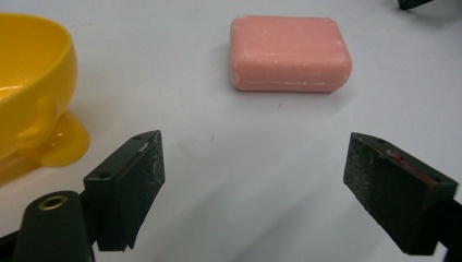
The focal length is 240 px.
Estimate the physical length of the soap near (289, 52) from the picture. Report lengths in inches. It comes to about 2.9 inches.
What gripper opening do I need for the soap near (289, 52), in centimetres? About 5.2 centimetres across.
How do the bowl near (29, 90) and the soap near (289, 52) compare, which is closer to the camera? The nearer one is the bowl.
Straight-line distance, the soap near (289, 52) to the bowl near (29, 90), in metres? Around 0.130 metres.
